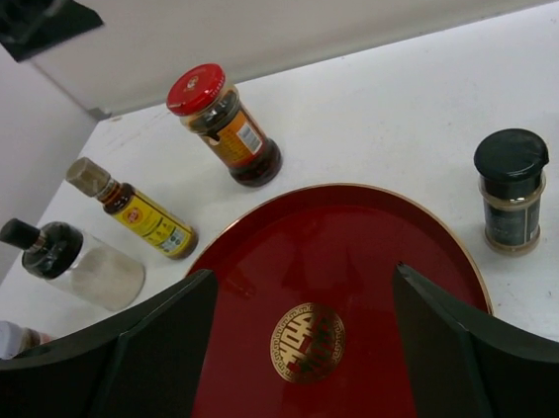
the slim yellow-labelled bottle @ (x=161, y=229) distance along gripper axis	18 cm
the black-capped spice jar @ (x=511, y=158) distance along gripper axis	10 cm
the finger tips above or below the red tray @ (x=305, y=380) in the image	above
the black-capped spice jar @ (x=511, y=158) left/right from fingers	right by 12 cm
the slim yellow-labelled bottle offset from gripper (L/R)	left by 16 cm
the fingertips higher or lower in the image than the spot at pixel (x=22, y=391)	higher
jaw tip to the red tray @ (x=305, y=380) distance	20 cm
